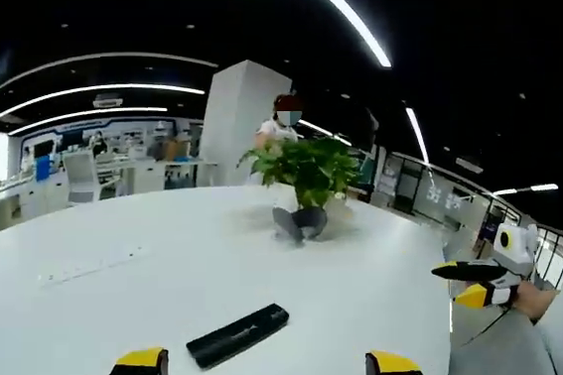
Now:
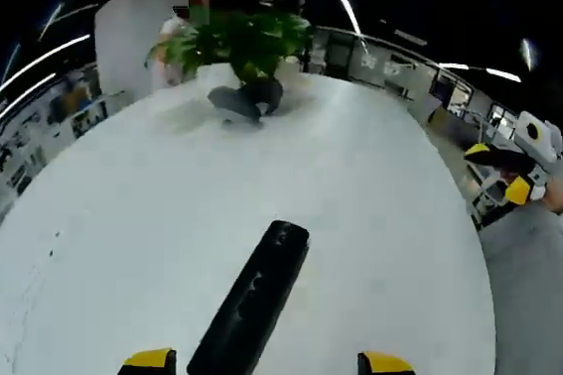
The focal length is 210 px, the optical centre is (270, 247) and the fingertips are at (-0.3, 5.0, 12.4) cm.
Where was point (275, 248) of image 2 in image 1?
[269, 317]
